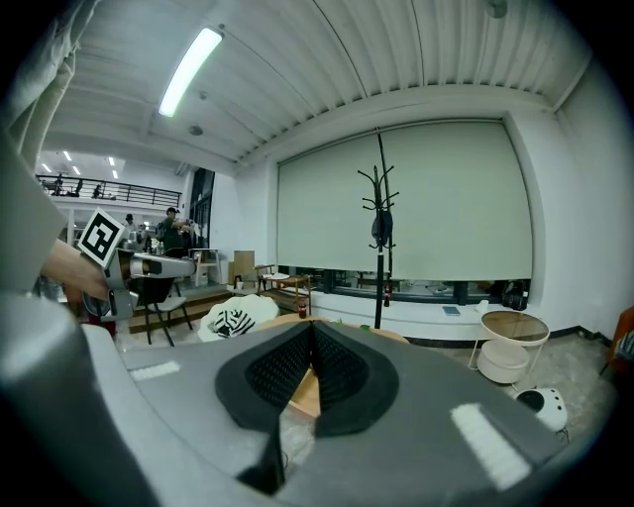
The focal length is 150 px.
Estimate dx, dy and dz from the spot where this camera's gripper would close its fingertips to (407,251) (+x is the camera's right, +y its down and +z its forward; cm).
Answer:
(100.0, 2.4, 133.1)

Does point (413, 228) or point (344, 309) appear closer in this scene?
point (413, 228)

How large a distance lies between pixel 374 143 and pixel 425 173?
72.6 cm

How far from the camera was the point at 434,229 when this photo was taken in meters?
1.28

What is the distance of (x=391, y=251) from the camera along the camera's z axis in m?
1.52

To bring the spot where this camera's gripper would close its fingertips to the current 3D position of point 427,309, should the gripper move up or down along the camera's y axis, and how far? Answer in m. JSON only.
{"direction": "down", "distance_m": 0.625}

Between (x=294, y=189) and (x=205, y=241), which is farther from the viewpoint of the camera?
(x=205, y=241)

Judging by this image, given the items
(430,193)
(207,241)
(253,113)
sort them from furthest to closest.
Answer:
(207,241), (253,113), (430,193)

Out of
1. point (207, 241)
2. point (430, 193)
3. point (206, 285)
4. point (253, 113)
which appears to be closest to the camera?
point (430, 193)

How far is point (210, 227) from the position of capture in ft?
11.02

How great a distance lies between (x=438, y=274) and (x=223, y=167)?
377.8 cm

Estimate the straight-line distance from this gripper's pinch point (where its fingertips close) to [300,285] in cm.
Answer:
223.7

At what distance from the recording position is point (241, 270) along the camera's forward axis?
2.54 metres

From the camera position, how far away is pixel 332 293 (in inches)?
78.20

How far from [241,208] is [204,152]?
1.25 meters

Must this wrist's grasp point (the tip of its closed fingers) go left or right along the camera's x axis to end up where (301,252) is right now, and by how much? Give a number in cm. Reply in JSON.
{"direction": "left", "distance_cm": 18.6}

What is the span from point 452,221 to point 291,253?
6.830 ft

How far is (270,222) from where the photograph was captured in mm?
2288

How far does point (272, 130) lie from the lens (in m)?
1.89

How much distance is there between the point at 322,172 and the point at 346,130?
66.1 cm

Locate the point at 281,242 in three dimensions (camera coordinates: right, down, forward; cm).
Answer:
(-53.0, -2.9, 234.5)

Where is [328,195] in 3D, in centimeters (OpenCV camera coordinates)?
(18.0, -64.5, 192.0)

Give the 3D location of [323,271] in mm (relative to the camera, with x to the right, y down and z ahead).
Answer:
(124, 405, 2123)

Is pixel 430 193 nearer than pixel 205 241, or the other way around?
pixel 430 193

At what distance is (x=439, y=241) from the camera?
4.132ft

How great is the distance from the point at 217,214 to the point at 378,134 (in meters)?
3.59

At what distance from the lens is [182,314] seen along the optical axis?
5.009 feet
